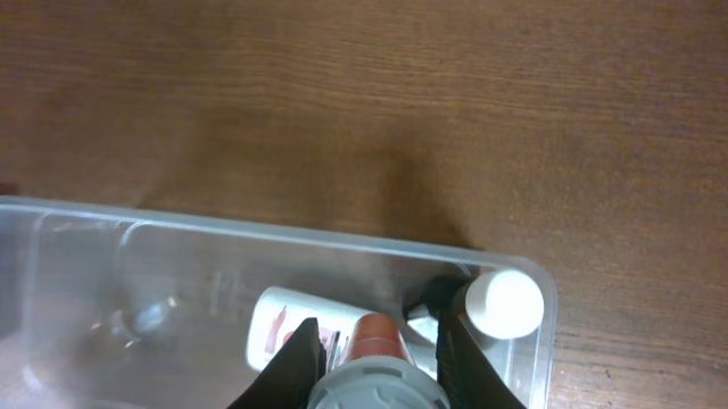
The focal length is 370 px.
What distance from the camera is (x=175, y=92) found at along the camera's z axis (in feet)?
0.978

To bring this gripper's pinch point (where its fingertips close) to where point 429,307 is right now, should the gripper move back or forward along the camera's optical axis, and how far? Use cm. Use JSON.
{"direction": "forward", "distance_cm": 13.1}

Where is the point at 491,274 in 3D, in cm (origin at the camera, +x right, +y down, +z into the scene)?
(6.0, 3.3, 17.0)

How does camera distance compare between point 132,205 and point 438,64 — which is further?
point 132,205

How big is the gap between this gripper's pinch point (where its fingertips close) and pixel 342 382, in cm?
2.5

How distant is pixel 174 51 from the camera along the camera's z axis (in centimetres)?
29.8

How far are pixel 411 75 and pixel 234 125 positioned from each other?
0.143 metres

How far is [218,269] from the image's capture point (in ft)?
0.967

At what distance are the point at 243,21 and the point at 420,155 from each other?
6.93 inches

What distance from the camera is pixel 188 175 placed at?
298mm

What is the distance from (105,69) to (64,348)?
0.238 meters

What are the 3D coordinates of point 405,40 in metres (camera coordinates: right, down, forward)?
(0.034, -0.124, 0.279)

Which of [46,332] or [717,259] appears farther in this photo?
[46,332]

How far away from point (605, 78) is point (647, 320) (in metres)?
0.177

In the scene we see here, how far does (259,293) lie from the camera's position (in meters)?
0.292

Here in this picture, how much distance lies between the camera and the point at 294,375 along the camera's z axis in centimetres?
6.8

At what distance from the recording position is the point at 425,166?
0.278 meters

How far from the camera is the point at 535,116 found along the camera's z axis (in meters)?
0.270

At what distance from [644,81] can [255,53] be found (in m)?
0.290

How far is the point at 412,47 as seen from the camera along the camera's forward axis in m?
0.278

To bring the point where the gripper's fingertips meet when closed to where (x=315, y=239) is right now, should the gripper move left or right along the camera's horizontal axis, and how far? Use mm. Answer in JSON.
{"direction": "left", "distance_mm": 35}

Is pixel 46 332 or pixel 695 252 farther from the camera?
pixel 46 332

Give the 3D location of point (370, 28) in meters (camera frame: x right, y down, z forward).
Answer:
(0.007, -0.134, 0.282)

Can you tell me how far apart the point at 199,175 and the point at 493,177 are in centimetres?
22.9

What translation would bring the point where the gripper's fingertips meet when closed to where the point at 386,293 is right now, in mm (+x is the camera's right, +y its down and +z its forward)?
(20, 34, 187)
